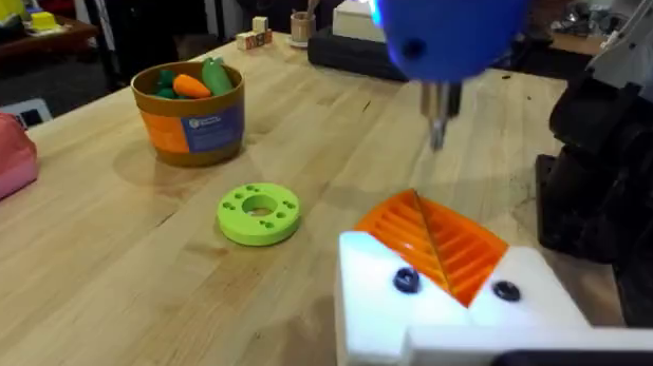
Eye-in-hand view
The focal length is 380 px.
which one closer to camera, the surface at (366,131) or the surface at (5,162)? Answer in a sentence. That would be the surface at (5,162).
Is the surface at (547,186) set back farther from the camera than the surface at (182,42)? no
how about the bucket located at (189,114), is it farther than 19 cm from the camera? yes
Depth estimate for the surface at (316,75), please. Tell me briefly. About 81.2 cm from the camera.
